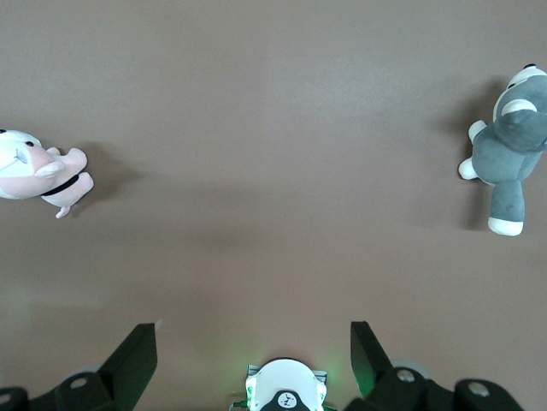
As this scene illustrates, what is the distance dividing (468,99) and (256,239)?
1.633ft

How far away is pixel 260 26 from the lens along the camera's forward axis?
0.61 metres

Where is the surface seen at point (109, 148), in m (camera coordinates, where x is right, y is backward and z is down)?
(-0.343, -0.680, -0.120)

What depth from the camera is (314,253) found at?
70.9 centimetres

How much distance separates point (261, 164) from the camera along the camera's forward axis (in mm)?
673

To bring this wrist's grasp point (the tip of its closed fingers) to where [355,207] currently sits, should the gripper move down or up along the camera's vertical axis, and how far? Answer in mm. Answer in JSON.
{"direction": "up", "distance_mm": 58}

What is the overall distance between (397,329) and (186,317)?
47.8 cm

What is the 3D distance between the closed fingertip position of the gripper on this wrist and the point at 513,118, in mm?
526

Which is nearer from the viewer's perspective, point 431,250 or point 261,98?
point 261,98

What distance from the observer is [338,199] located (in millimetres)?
681

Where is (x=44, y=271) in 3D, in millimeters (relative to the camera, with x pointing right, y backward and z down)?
(-528, -750, 147)

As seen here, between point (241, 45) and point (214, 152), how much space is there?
0.21 meters

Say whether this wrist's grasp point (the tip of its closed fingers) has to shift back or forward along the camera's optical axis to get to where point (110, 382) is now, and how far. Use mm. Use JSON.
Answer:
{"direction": "back", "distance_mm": 52}

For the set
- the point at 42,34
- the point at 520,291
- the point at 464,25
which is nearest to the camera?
the point at 464,25

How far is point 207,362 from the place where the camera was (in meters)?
0.78

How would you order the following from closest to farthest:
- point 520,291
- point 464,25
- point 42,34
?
1. point 464,25
2. point 42,34
3. point 520,291

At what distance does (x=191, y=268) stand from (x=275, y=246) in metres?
0.19

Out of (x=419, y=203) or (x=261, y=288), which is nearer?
(x=419, y=203)

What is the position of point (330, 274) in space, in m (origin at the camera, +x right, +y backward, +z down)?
(0.119, -0.718, 0.146)

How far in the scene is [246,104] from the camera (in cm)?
64.8

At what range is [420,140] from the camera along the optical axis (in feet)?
2.12

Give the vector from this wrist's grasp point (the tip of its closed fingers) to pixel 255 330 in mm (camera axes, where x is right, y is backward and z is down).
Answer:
(-34, -593, 222)

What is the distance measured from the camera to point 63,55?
64.3cm

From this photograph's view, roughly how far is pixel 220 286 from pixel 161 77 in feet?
1.48

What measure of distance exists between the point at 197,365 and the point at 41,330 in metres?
0.38

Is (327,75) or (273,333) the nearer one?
(327,75)

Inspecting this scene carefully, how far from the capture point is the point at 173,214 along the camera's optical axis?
706 mm
